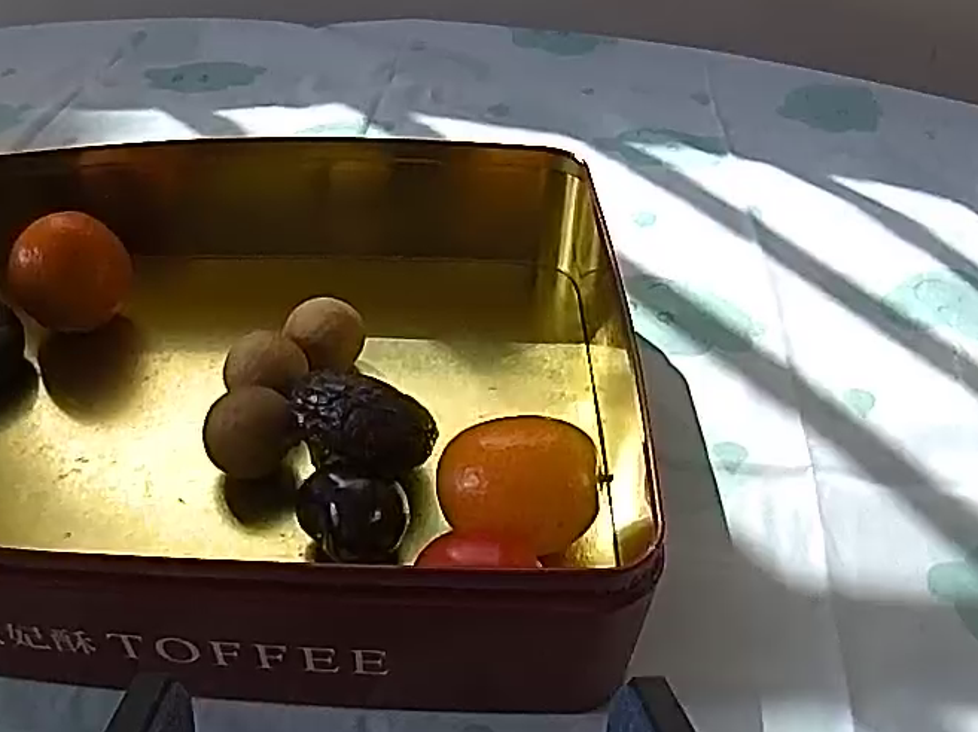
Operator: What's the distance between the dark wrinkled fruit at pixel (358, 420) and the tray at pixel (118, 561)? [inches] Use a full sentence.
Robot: Taking depth into account, the dark wrinkled fruit at pixel (358, 420) and the tray at pixel (118, 561) are 3.1 in apart.
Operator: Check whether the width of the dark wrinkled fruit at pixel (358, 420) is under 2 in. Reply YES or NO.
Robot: YES
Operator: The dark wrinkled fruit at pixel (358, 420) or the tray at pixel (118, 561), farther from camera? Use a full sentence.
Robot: Between the dark wrinkled fruit at pixel (358, 420) and the tray at pixel (118, 561), the greater distance from the camera belongs to the dark wrinkled fruit.
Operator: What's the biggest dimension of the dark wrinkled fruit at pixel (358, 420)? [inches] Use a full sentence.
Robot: The real-world length of the dark wrinkled fruit at pixel (358, 420) comes to approximately 1.5 in.
